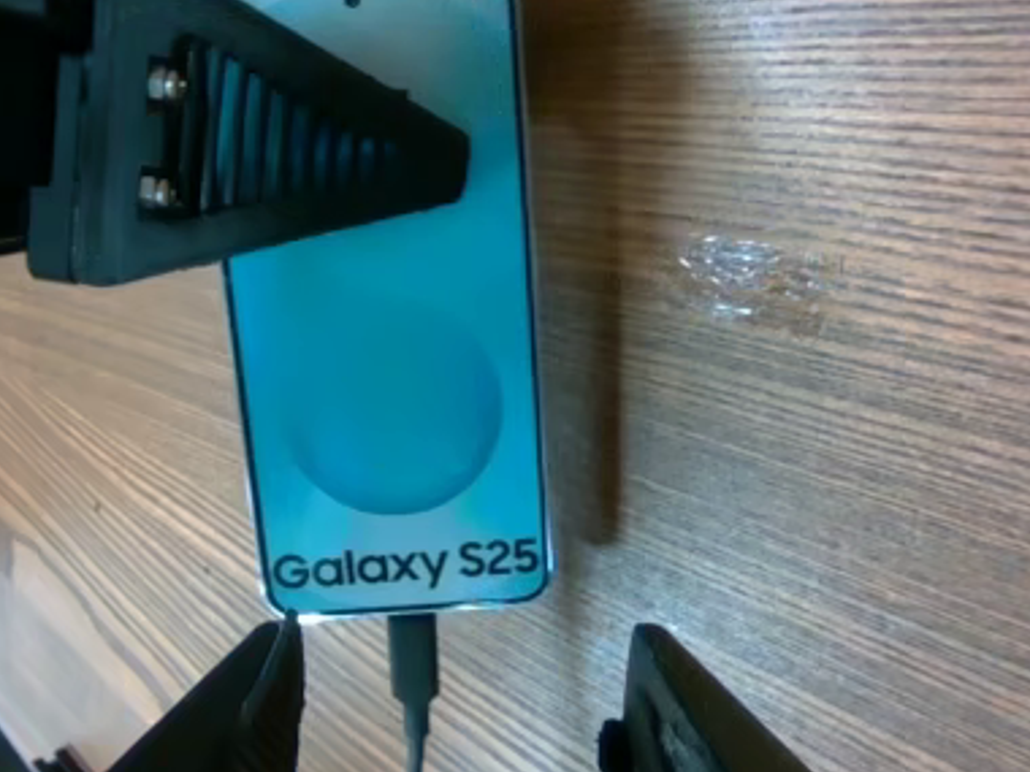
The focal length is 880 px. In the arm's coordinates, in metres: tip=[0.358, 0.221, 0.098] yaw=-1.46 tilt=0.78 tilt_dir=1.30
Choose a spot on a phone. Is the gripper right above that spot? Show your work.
Phone: at (383, 312)
Where the gripper would land: (841, 452)
Offset right in the picture ≈ -0.083 m
Offset up in the picture ≈ 0.025 m
Picture right, in the arm's axes = (cos(yaw), sin(yaw)) = (cos(-1.46), sin(-1.46)) = (0.111, -0.994)
Picture up, in the arm's axes = (-sin(yaw), cos(yaw)) = (0.994, 0.111)
Move = offset right × picture right + offset up × picture up = -0.083 × (0.111, -0.994) + 0.025 × (0.994, 0.111) = (0.016, 0.085) m
New position = tip + move = (0.358, 0.221) + (0.016, 0.085) = (0.374, 0.306) m
Length of the move = √(0.016² + 0.085²) = 0.086 m
Lined up (within 0.02 m)? 0.086 ≥ 0.02, so no
